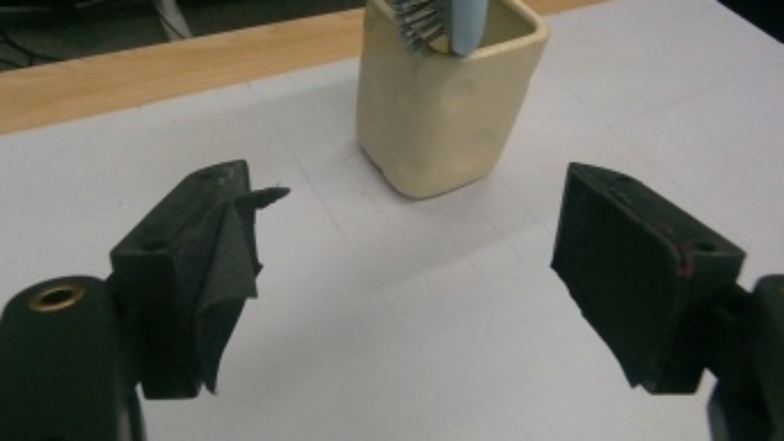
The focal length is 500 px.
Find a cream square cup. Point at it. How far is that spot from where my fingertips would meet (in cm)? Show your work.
Where the fingertips would meet: pixel (404, 207), depth ≈ 10.8 cm
Cream square cup: pixel (440, 99), depth ≈ 25.0 cm
Ahead = object depth − fingertip depth = 25.0 − 10.8 = 14.2 cm
Right of the fingertips ≈ 2.4 cm
Down from the fingertips ≈ -6.1 cm
Distance = √(ahead² + right² + down²) = √(14.2² + 2.4² + (-6.1)²) = 15.6 cm
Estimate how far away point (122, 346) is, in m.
0.07
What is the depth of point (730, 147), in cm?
39.6
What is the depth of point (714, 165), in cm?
37.9
